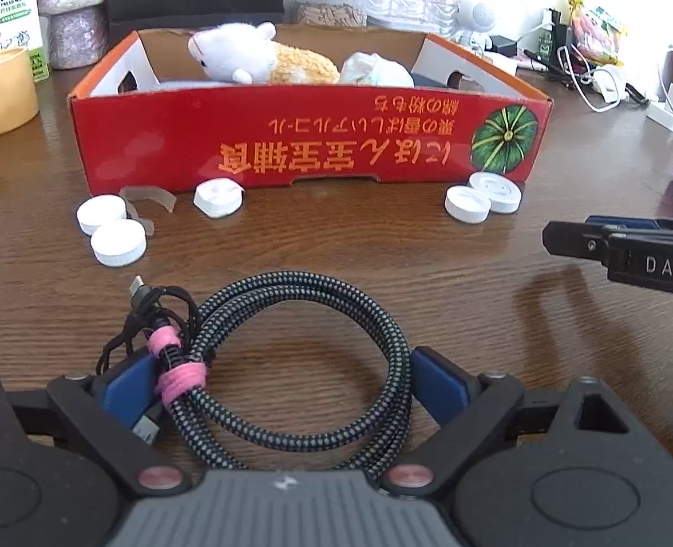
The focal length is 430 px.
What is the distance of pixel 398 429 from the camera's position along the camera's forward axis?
13.5cm

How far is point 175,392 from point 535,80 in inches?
29.79

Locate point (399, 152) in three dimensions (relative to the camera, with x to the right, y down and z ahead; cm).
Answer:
(4.3, -7.9, 27.1)

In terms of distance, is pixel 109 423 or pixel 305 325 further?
pixel 305 325

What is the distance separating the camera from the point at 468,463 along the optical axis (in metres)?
0.069

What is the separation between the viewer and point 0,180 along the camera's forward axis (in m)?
0.253

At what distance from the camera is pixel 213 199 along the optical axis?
23.9cm

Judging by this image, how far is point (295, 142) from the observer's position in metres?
0.248

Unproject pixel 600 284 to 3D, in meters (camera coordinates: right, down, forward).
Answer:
(0.167, 0.010, 0.233)

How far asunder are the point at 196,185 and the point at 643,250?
245mm

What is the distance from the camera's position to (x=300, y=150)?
9.98 inches

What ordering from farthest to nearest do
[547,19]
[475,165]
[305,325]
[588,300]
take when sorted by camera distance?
[547,19], [475,165], [588,300], [305,325]

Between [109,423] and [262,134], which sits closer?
[109,423]

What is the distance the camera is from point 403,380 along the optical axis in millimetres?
143

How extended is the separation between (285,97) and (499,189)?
161 mm

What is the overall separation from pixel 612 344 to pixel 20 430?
0.820ft

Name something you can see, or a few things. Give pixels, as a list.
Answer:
- coiled black-and-white braided cable (307, 323)

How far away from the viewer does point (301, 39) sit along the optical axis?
40.4 cm
